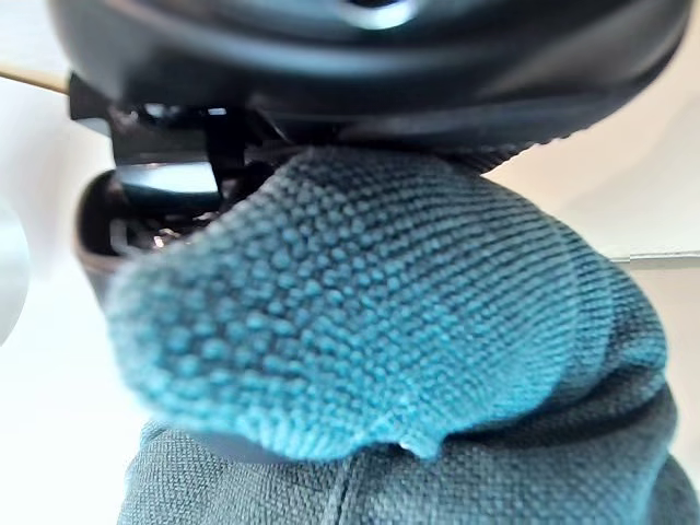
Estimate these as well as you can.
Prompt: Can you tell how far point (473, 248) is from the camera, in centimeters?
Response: 5.8 cm

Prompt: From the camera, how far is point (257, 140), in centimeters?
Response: 6.2 cm

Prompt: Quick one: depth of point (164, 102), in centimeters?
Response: 5.3 cm

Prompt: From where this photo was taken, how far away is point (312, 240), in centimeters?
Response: 4.8 cm

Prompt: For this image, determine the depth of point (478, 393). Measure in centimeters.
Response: 6.0 cm

